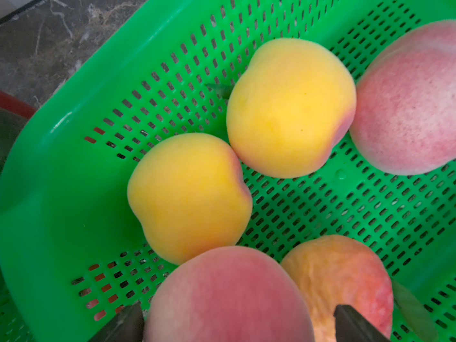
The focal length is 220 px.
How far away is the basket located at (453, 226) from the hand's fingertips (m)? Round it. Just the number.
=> 0.19
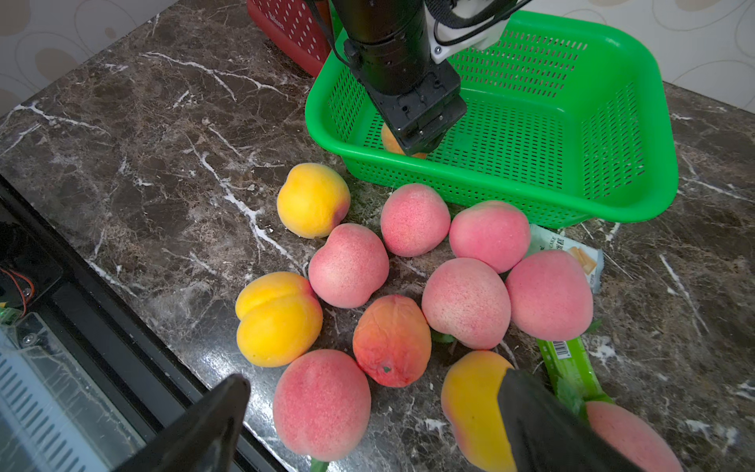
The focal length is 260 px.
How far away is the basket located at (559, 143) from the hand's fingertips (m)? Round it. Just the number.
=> 0.43
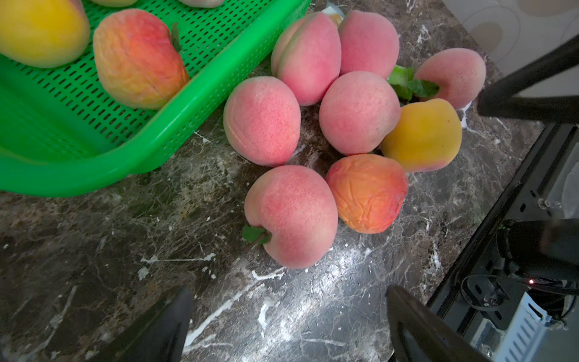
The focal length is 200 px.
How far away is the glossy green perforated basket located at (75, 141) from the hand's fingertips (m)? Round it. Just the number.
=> 0.22
